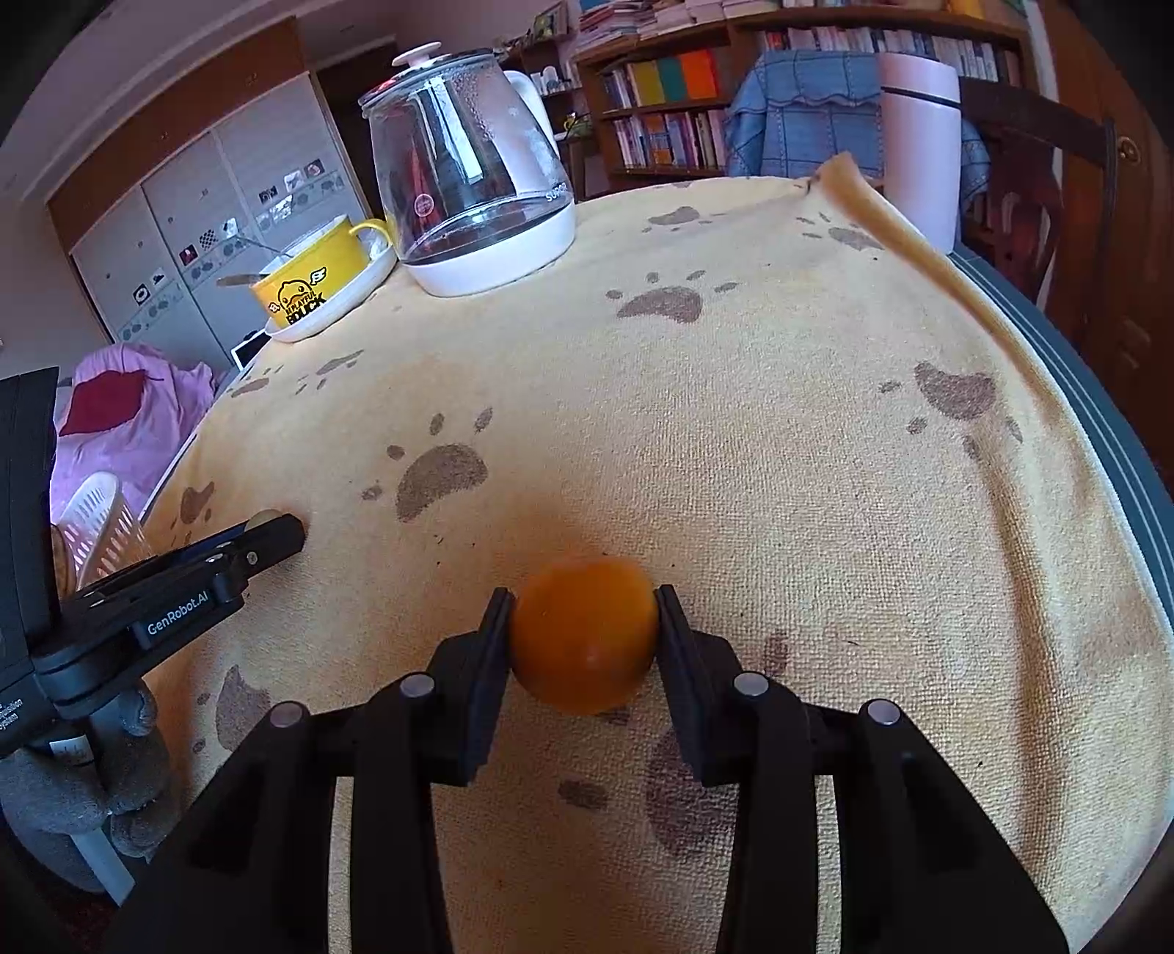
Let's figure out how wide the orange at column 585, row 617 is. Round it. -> 3cm
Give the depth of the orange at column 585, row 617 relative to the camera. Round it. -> 10cm
